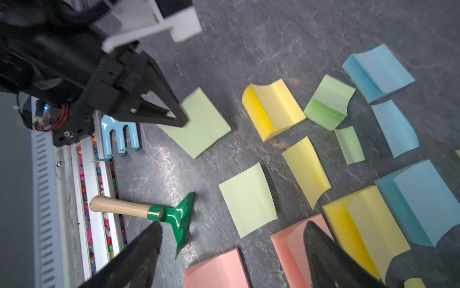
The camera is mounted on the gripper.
Q: From the camera's angle, does the curled yellow page at x=301, y=157 head right if it's pushed away from the thin green page at x=206, y=126?
A: Yes.
Q: In which direction, leftward or rightward from the camera, would a sideways sweep of the blue page at x=400, y=134 bring it into contact with the curled yellow page at x=301, y=157?
A: Leftward.
Q: If a laser pointer held at the blue page at x=400, y=134 put its dot on the thin green page at x=206, y=126, in which direction across the image was it shining, right or left?
A: Left.
